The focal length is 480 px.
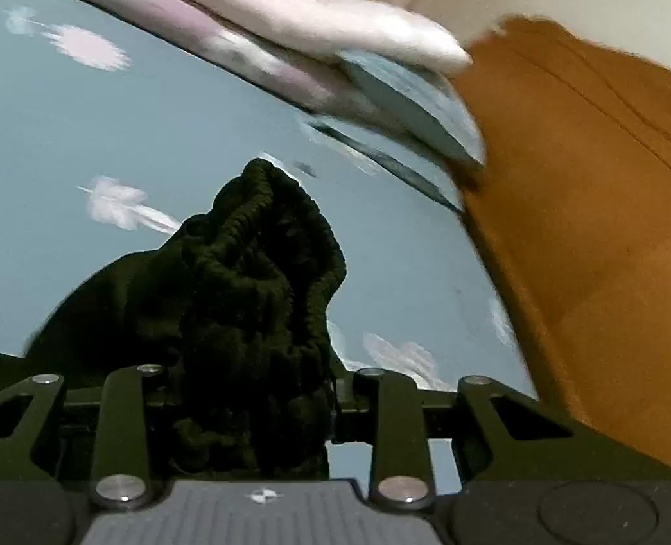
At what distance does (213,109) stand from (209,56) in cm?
23.8

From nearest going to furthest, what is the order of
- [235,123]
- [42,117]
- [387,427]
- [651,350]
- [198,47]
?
[387,427]
[42,117]
[651,350]
[235,123]
[198,47]

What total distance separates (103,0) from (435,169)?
0.852 m

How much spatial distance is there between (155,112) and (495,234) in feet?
2.522

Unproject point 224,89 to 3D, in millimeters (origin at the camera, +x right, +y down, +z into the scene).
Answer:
(-209, -353, 857)

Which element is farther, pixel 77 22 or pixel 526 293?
pixel 526 293

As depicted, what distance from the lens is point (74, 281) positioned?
372mm

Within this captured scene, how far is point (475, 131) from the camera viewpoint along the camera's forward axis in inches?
43.58

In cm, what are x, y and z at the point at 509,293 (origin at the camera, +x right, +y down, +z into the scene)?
(35.6, 4.6, 93.0)

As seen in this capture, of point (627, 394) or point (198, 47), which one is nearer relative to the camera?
point (627, 394)

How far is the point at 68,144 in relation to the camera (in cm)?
47.8

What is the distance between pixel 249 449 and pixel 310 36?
3.232ft

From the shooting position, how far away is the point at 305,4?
0.915 metres

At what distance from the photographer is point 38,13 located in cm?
63.2

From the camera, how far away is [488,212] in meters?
1.108

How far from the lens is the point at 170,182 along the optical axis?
21.73 inches

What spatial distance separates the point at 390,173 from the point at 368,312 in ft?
1.759

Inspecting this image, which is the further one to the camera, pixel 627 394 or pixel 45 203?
pixel 627 394

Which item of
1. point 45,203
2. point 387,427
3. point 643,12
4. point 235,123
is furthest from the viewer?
point 643,12

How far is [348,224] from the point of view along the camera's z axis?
30.02 inches

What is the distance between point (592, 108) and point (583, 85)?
11.0 cm

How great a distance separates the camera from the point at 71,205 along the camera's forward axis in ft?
1.391

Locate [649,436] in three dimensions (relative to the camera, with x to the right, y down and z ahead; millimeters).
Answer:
(476, 248, 571)
